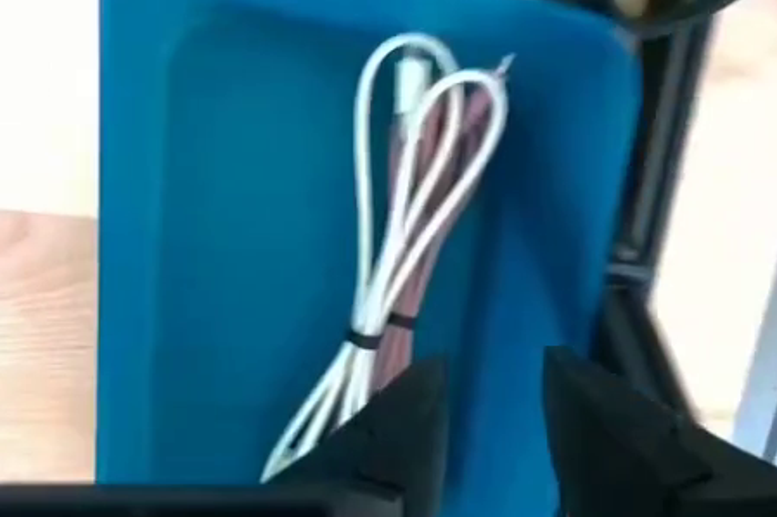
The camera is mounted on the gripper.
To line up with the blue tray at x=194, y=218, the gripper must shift left.
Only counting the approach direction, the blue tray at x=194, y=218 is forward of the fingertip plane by 0.080 meters.
